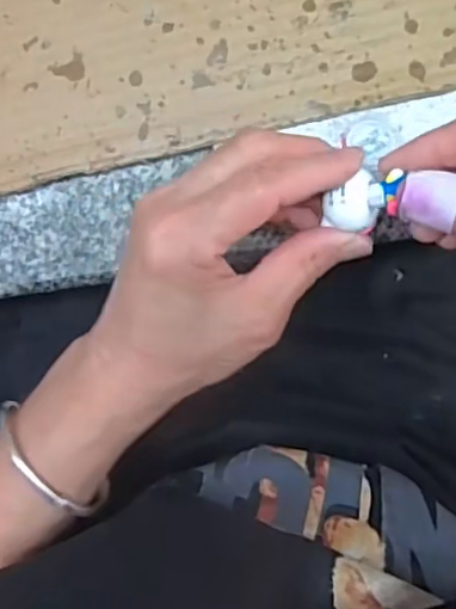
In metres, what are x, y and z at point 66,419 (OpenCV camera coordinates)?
(-0.065, 0.045, 0.278)

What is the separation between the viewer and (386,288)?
443 millimetres

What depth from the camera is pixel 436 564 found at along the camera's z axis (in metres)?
0.332

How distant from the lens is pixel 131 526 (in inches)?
10.66

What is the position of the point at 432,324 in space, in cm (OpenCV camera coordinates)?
(12.8, 0.9, 44.8)

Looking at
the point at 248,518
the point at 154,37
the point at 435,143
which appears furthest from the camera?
the point at 154,37

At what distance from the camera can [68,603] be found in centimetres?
23.7

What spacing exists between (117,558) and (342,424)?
187 mm

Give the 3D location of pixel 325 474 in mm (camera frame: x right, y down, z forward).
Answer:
(45, 77, 342)

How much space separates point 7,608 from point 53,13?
0.247 metres

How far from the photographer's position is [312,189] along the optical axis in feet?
0.816

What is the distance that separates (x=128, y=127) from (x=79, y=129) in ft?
0.078

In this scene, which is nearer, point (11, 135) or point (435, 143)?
point (435, 143)

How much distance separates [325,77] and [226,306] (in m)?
0.132

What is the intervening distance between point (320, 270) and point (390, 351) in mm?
197

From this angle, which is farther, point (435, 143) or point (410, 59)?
point (410, 59)

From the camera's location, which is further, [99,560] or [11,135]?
[11,135]

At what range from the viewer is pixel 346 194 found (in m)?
0.257

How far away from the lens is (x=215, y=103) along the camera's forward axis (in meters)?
0.312

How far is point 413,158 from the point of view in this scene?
0.817ft

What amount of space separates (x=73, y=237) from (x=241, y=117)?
3.95 inches

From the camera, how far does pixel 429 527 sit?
0.342 metres

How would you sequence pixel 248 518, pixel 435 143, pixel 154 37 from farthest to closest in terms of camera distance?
pixel 154 37, pixel 248 518, pixel 435 143
